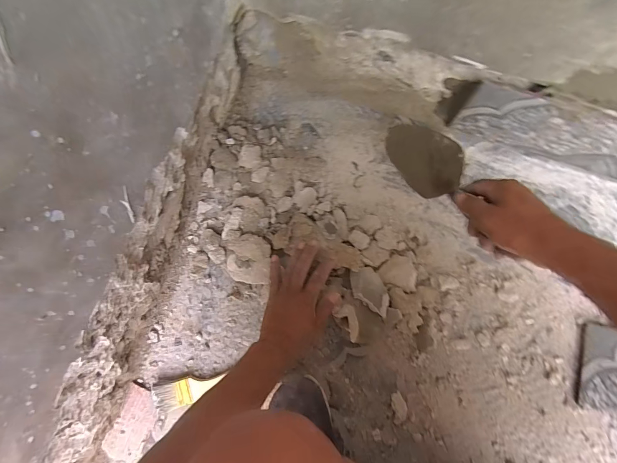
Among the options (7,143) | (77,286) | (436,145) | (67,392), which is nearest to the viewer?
(7,143)

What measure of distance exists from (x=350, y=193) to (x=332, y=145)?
100 mm

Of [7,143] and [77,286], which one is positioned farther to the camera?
[77,286]

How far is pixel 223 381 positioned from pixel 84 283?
0.204 metres

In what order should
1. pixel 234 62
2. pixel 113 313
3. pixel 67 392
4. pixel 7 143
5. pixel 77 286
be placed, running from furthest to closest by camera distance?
pixel 234 62 → pixel 113 313 → pixel 67 392 → pixel 77 286 → pixel 7 143

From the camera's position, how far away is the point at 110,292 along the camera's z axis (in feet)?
1.284

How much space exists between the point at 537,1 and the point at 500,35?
0.054 meters

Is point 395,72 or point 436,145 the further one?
point 395,72

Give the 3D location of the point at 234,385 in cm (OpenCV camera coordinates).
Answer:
(-9.4, 19.6, 39.7)

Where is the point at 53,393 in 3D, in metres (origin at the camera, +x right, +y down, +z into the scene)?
(-0.275, 0.175, 0.336)

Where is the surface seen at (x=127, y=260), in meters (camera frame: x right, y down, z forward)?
(-0.234, 0.038, 0.404)

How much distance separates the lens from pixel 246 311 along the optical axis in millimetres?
558

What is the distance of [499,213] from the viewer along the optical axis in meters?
0.347

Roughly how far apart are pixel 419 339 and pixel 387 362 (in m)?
0.068

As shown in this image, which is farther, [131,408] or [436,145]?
[131,408]

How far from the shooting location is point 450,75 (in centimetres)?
50.6

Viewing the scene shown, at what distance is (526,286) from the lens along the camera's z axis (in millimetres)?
549

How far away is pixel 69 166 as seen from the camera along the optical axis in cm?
26.8

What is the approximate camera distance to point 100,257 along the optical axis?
1.109 feet

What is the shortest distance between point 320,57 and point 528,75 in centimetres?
34.2

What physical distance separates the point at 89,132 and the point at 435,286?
52.8cm

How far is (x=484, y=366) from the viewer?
20.90 inches

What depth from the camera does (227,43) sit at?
0.477 meters
